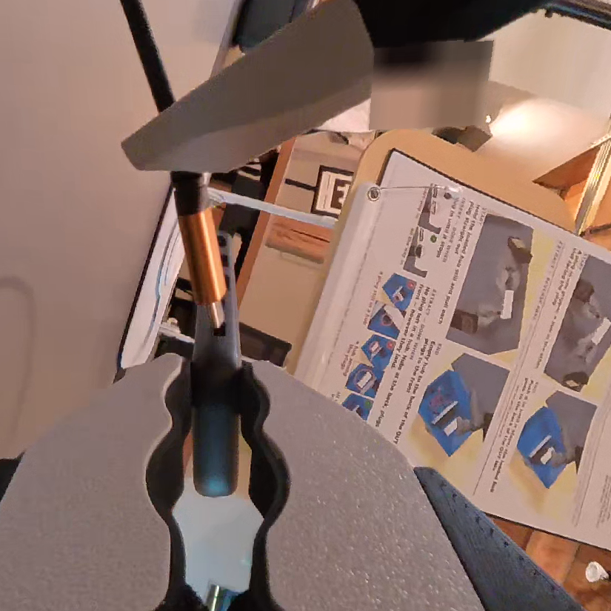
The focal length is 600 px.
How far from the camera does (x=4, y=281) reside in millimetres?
218

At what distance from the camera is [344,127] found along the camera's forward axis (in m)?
2.904

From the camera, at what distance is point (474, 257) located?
0.594 meters

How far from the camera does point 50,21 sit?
0.204 metres

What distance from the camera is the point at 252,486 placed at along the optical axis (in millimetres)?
105

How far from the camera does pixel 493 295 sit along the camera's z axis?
600 mm

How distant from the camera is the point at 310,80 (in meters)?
0.103

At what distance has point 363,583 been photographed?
0.237 ft

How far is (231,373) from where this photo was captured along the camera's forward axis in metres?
0.134
